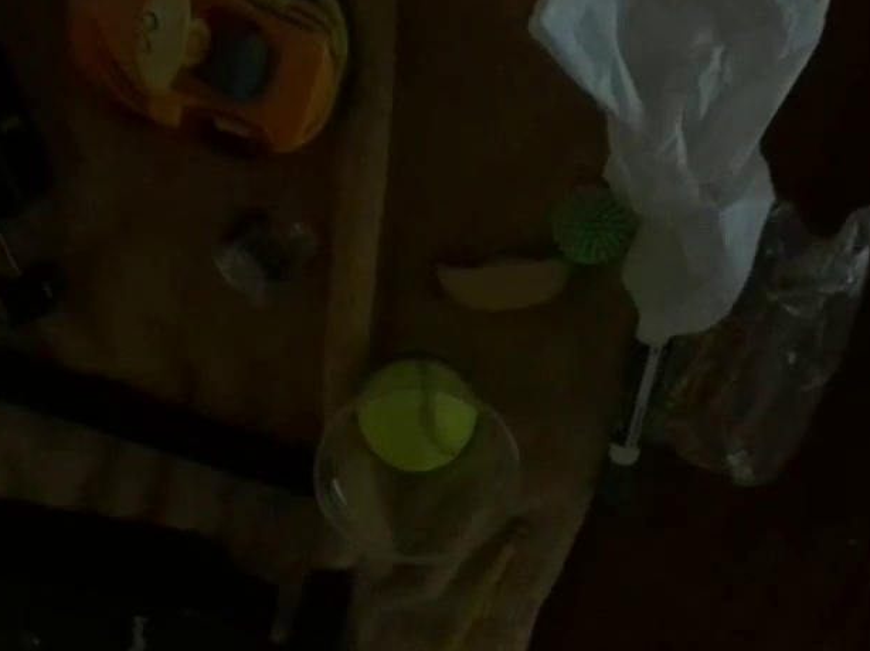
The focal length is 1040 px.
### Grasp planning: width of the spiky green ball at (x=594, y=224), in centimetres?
About 3.8 cm

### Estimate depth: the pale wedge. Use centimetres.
About 52.8 cm

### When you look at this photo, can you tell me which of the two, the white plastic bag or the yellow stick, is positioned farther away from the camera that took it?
The yellow stick

